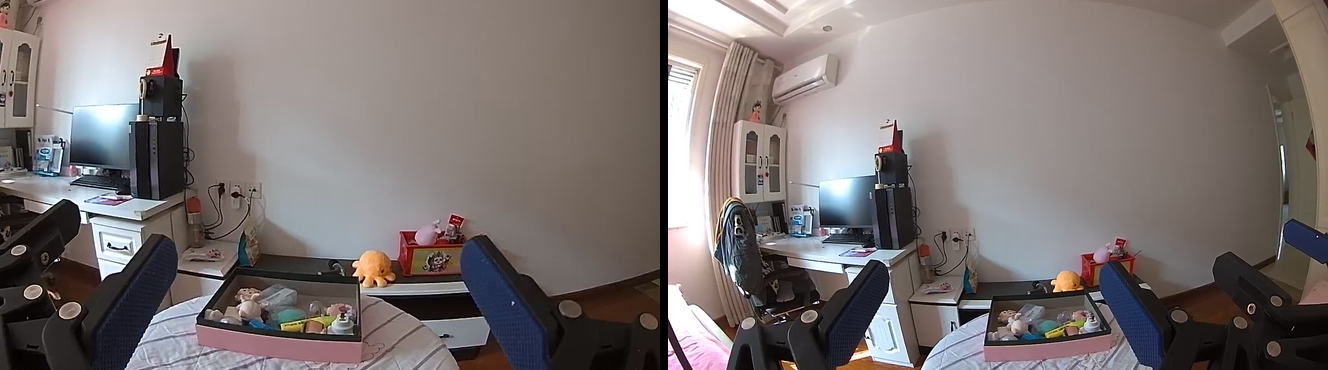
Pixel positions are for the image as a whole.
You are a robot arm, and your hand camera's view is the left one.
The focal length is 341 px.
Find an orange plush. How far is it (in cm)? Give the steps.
Position in the image: (374, 267)
Edges: (353, 270), (392, 267)
Size in the image = √((392 − 353)² + (270 − 267)²) = 39 px
True size ≈ 17.1 cm
Depth = focal length × true size ÷ size in the image = 341 × 17.1 ÷ 39 = 149.5 cm
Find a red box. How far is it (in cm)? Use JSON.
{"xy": [427, 257], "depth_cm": 145.6}
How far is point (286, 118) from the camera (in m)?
1.714
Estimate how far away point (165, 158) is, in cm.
149.0
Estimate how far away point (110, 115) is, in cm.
163.3
